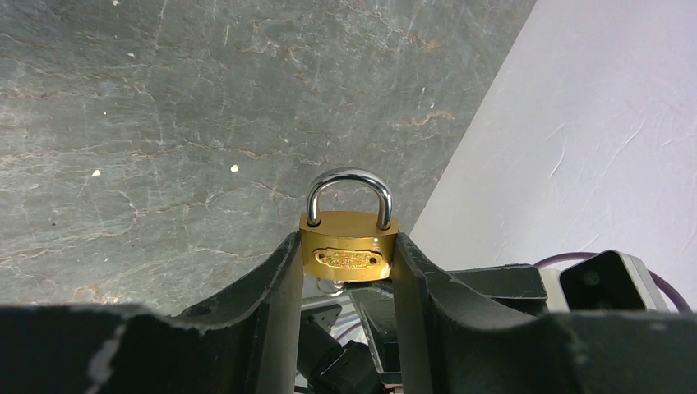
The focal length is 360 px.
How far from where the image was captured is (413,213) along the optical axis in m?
0.657

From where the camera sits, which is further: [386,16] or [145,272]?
[386,16]

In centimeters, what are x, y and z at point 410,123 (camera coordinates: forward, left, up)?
(48.6, -7.6, 10.2)

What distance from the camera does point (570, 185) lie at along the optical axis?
61.9 cm

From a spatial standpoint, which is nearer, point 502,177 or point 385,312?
point 385,312

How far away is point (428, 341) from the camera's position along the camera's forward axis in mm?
72

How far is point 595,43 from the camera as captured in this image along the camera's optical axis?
0.623m

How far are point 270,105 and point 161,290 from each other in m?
0.177

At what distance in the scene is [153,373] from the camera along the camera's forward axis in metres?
0.038

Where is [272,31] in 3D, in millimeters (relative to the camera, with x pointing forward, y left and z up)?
(259, 60, 122)

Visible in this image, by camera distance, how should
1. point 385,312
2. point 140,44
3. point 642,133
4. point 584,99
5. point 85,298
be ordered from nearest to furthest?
point 385,312 < point 140,44 < point 85,298 < point 642,133 < point 584,99

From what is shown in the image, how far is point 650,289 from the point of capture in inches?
7.66

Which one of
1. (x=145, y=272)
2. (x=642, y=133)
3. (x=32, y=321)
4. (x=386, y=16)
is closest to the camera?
(x=32, y=321)

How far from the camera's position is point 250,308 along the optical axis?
0.248ft

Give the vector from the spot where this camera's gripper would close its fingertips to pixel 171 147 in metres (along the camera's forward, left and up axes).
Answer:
(0.091, 0.122, 0.053)

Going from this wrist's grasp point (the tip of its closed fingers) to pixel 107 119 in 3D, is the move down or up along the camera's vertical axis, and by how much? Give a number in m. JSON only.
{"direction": "up", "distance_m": 0.064}

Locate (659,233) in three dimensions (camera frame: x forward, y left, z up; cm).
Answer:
(55.4, -48.0, -5.5)

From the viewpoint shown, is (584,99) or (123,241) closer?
(123,241)

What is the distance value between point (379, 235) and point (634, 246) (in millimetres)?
625

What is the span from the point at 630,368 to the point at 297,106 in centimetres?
30.7

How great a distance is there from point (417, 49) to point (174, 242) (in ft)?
1.079

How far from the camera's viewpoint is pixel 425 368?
0.250 ft

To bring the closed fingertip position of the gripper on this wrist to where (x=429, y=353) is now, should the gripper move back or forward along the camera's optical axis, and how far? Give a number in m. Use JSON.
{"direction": "back", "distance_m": 0.078}

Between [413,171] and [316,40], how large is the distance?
31.8 cm

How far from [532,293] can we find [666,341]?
194 millimetres

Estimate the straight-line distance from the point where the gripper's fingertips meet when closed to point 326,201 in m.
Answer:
0.275

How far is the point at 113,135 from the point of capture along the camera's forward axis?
20.9 centimetres
